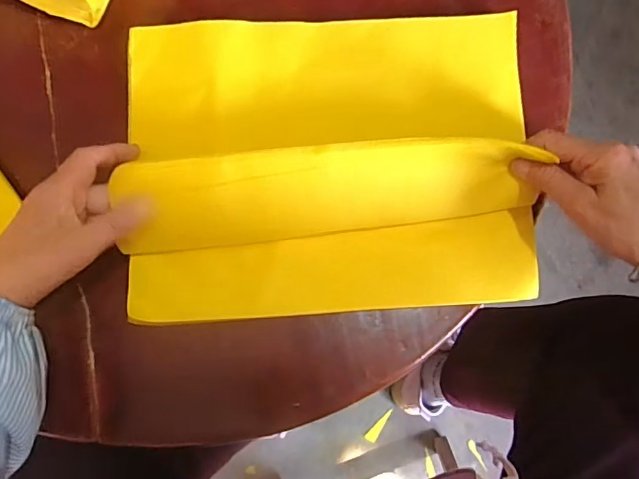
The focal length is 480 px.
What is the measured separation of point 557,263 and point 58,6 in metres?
0.94

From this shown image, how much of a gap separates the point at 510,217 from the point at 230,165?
0.25 metres

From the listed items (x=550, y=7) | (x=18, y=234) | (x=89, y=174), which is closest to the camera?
(x=18, y=234)

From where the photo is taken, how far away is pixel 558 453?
0.44 meters

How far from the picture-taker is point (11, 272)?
1.021 ft

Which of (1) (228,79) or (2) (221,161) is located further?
(1) (228,79)

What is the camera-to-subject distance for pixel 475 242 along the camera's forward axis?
0.43 meters

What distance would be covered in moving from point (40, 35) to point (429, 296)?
1.440 ft

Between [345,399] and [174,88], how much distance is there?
1.027 feet

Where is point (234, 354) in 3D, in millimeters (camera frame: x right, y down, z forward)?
(-75, 102, 423)

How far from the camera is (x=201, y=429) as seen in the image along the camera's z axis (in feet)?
1.38

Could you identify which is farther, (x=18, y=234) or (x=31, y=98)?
(x=31, y=98)

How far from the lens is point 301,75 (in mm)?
443

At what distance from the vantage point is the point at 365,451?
2.900 ft

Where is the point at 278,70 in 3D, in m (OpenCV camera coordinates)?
(-0.037, -0.155, 0.439)

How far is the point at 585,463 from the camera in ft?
1.37

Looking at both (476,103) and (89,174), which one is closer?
(89,174)

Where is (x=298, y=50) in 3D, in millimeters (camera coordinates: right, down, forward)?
(-19, -173, 439)

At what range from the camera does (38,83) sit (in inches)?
17.47

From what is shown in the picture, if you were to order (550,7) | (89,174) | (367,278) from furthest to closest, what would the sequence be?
1. (550,7)
2. (367,278)
3. (89,174)

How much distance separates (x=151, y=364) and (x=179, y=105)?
230 mm

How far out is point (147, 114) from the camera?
0.43m

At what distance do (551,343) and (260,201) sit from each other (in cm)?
31.5
